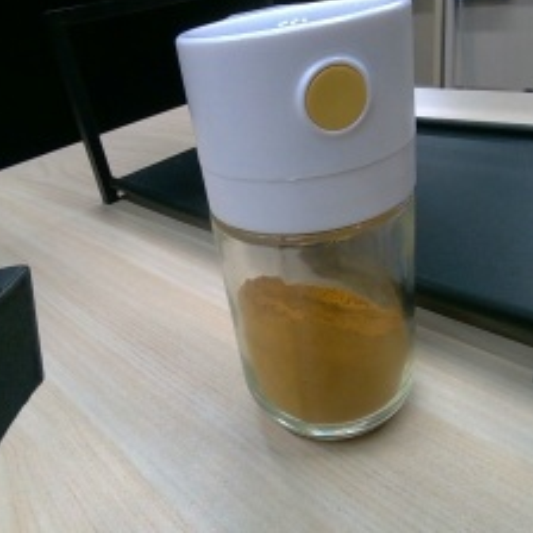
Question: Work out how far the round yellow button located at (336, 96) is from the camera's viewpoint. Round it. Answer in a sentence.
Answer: From the lens, the round yellow button located at (336, 96) is about 11 centimeters away.

